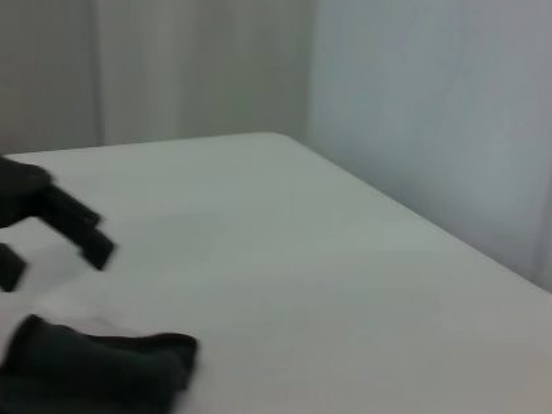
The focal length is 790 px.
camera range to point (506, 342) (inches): 22.1
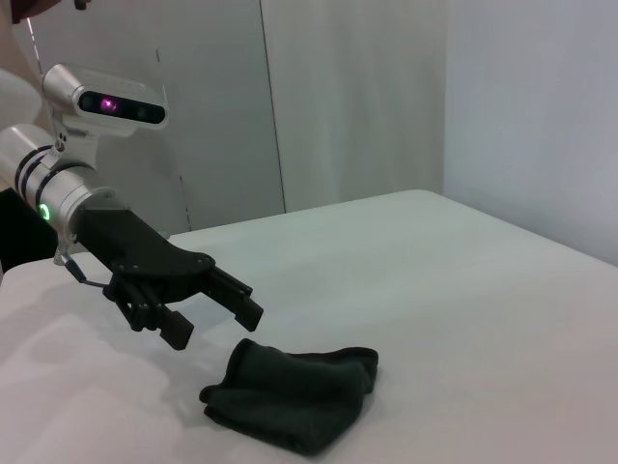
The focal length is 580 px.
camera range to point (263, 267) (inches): 26.0
